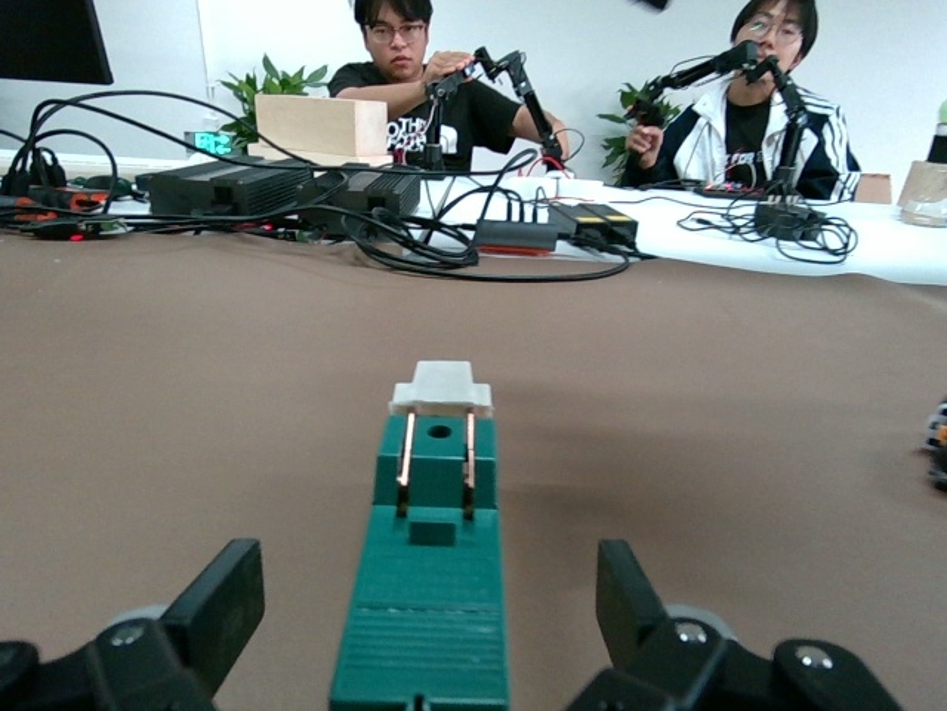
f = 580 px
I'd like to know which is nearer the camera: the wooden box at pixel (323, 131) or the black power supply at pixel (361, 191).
black power supply

